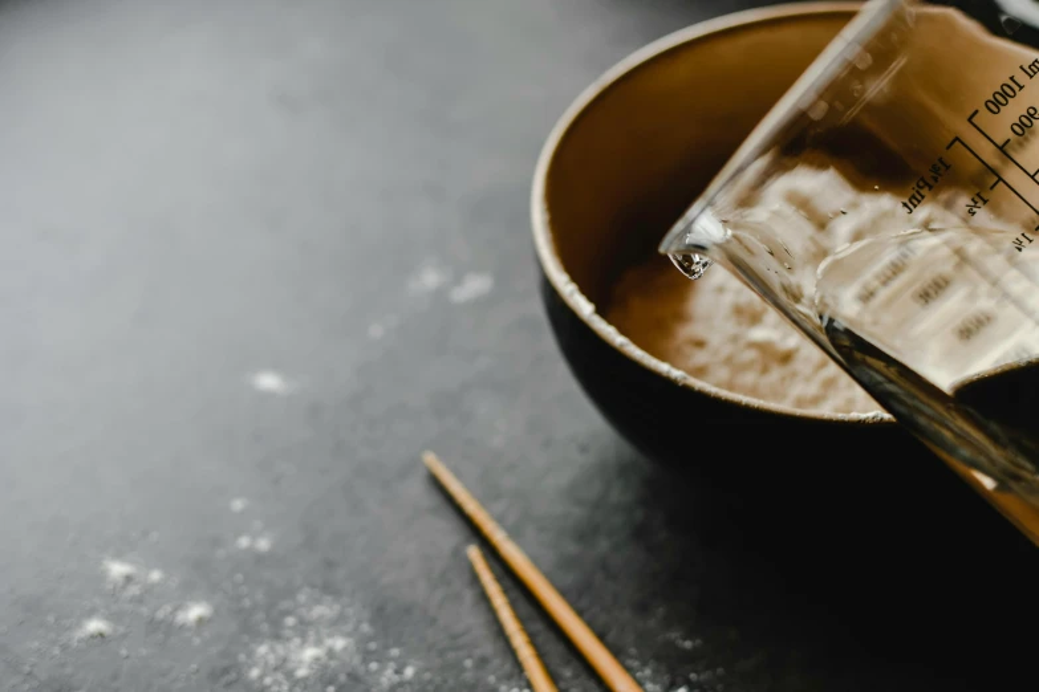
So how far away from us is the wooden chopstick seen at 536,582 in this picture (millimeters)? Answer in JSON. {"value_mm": 448}
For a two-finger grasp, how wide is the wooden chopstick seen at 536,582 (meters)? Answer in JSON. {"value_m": 0.007}
